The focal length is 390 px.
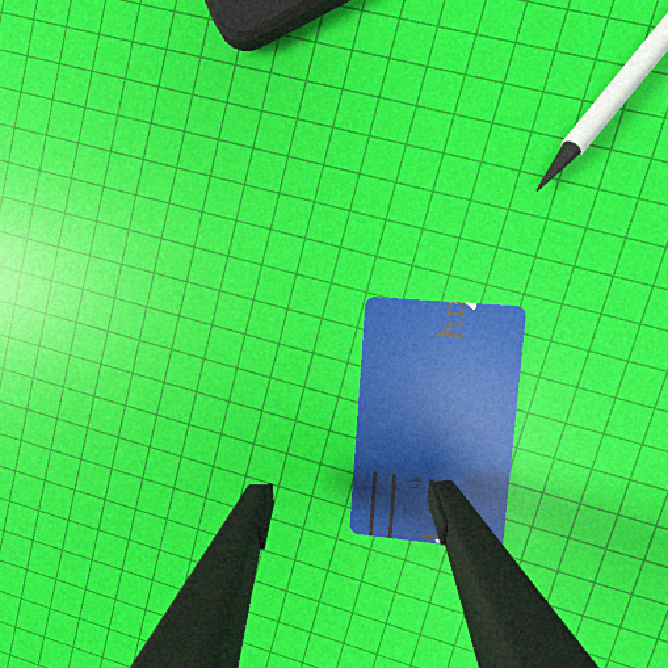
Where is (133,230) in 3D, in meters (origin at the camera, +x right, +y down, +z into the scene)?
(-0.073, -0.038, 0.143)

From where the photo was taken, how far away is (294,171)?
0.13 m

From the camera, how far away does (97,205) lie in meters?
0.14

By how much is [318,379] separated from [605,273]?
0.336 ft

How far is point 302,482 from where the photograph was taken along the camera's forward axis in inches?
5.63

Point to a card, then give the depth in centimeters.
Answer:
(435, 412), 13.4 centimeters

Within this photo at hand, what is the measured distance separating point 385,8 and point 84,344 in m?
0.16

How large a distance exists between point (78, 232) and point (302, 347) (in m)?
0.09

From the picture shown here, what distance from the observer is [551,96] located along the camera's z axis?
4.83 inches

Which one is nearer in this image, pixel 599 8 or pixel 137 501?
pixel 599 8

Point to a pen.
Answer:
[633, 72]

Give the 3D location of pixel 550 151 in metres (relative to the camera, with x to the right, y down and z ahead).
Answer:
(0.071, -0.059, 0.124)

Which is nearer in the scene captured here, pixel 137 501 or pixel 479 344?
pixel 479 344

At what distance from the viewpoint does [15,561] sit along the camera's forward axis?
0.524 ft

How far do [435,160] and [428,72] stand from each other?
2.9cm

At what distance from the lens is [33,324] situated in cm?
15.1

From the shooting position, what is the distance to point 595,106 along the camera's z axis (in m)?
0.12

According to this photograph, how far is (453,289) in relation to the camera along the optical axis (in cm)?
13.1

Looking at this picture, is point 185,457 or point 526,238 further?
point 185,457
